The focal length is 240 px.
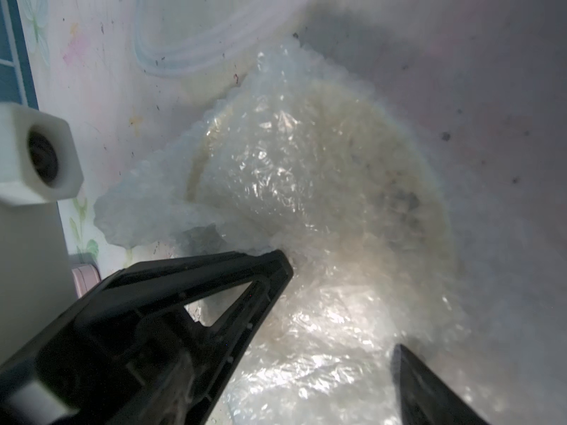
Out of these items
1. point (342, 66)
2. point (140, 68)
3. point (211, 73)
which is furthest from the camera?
point (140, 68)

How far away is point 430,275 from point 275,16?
131 millimetres

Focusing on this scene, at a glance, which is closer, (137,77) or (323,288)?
(323,288)

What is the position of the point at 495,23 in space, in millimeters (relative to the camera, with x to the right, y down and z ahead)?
(68, -56, 77)

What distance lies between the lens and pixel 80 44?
0.24m

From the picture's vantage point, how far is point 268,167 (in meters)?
0.11

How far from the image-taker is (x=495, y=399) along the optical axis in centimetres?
9.3

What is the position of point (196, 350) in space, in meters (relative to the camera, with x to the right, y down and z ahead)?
(-0.039, 0.058, 0.106)

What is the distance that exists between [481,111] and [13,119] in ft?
0.54

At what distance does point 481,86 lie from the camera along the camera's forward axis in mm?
81

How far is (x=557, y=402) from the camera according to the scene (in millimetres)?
83

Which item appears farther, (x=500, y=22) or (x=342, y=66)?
(x=342, y=66)

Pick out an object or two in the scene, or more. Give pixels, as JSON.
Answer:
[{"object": "bubble wrap", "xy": [149, 213]}, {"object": "plate", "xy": [366, 165]}]

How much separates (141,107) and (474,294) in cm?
24.6

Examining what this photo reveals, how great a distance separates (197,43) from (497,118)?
0.526 feet

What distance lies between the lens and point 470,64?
0.08 m

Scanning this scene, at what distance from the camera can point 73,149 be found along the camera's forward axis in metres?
0.11

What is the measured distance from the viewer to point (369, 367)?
0.11 metres
